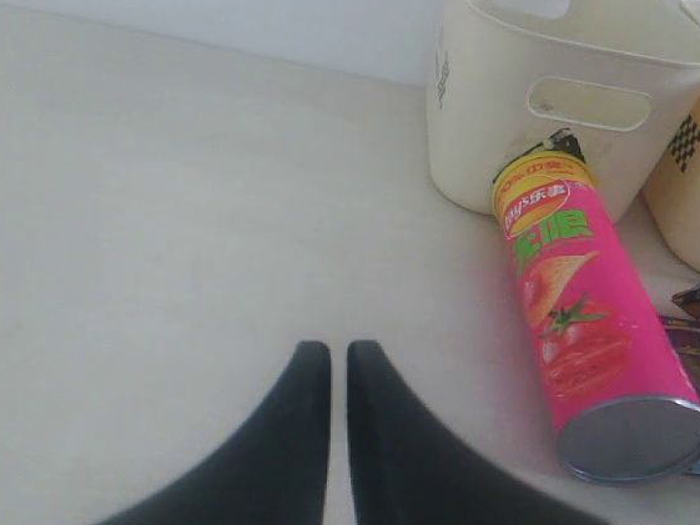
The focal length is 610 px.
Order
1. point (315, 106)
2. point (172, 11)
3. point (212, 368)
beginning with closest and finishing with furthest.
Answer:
point (212, 368)
point (315, 106)
point (172, 11)

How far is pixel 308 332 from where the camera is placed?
353 millimetres

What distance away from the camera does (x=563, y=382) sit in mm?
295

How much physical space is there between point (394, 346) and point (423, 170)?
0.21 metres

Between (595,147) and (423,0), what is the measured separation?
269 millimetres

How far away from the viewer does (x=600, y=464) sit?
0.996 feet

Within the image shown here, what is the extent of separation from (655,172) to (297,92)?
1.078 ft

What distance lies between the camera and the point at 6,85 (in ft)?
1.67

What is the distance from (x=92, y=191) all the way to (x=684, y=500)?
0.39m

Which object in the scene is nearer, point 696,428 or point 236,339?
point 696,428

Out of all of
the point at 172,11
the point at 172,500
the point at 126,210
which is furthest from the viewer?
the point at 172,11

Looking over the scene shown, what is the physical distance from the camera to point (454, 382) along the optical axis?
343mm

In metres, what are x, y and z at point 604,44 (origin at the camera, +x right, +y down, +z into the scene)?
(0.235, -0.202, 0.569)

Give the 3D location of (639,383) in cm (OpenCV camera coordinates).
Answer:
(12.4, 5.2, 27.0)

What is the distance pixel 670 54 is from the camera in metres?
0.47

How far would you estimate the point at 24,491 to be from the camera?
0.26m

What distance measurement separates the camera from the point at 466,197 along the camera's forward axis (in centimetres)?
46.8

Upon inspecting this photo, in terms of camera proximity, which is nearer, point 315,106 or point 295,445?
point 295,445

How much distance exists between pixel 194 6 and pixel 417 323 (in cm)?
44.0

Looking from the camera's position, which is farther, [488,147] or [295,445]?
[488,147]

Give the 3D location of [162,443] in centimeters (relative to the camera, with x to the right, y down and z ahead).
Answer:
(-8.6, 8.3, 28.6)

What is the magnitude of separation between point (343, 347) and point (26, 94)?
49.9 cm

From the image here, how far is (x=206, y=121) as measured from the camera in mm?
520
